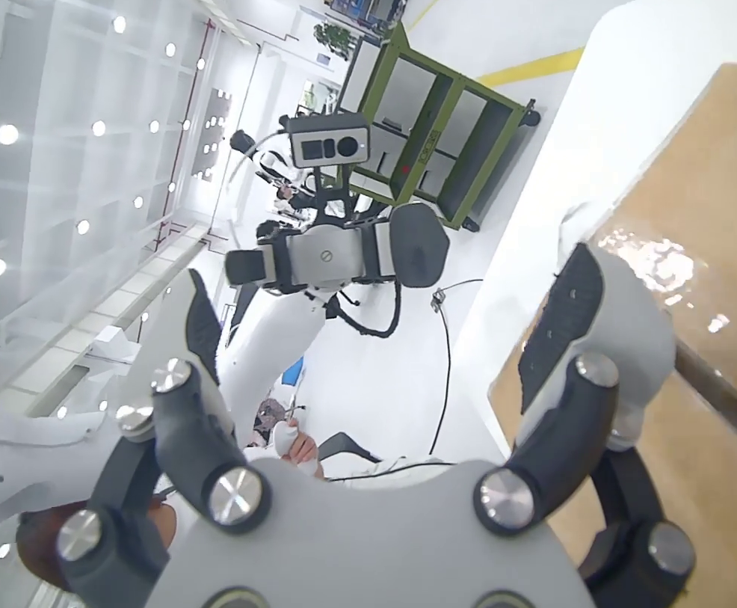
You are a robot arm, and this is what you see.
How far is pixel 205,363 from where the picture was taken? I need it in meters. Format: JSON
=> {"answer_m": 0.095}
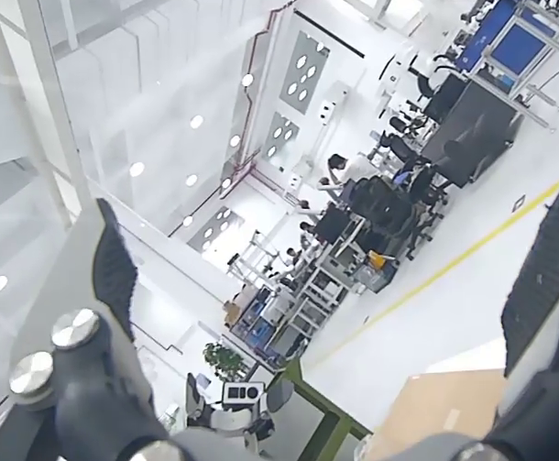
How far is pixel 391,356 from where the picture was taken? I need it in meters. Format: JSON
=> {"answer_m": 3.180}
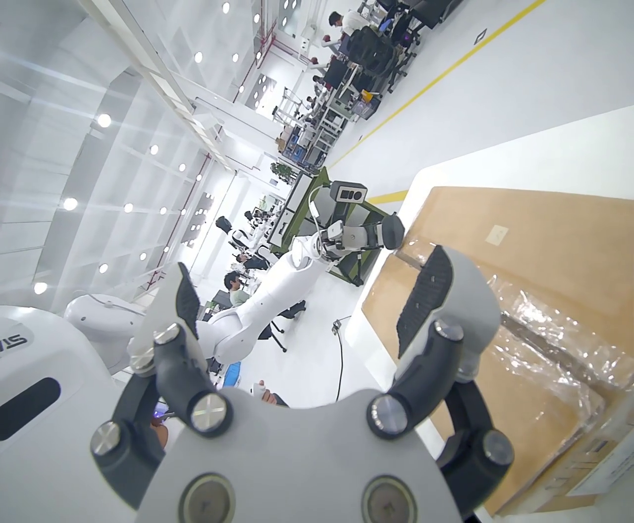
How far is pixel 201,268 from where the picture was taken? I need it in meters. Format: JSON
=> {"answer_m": 6.332}
